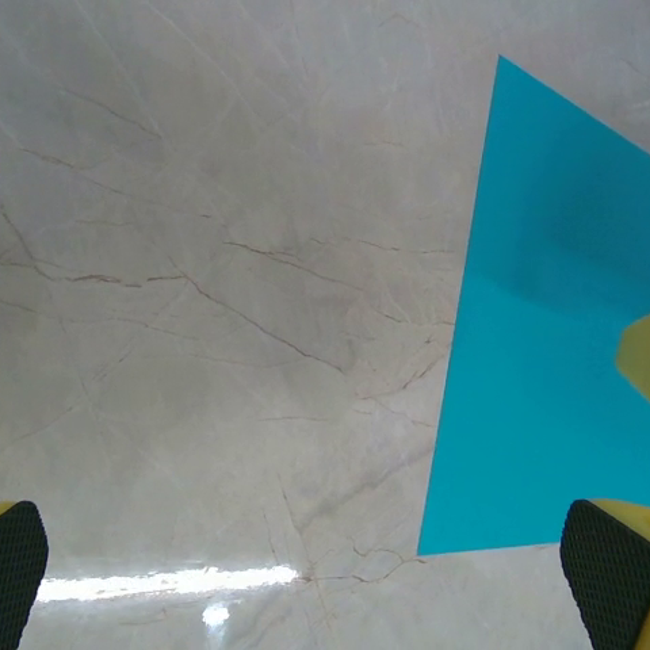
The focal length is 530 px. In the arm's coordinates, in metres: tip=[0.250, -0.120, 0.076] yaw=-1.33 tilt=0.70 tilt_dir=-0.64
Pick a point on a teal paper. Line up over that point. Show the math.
Teal paper: at (589, 236)
Where the gripper would land: (177, 450)
Error right in the picture ≈ 0.190 m
Error up in the picture ≈ 0.071 m
Picture right, in the arm's axes = (cos(yaw), sin(yaw)) = (cos(-1.33), sin(-1.33)) = (0.238, -0.971)
Picture up, in the arm's axes = (-sin(yaw), cos(yaw)) = (0.971, 0.238)
Move = error right × picture right + error up × picture up = 0.190 × (0.238, -0.971) + 0.071 × (0.971, 0.238) = (0.114, -0.168) m
Target = tip + move = (0.250, -0.120) + (0.114, -0.168) = (0.364, -0.288) m
Distance to move = √(0.114² + (-0.168)²) = 0.203 m
Lined up already (within 0.02 m)? 0.203 ≥ 0.02, so no
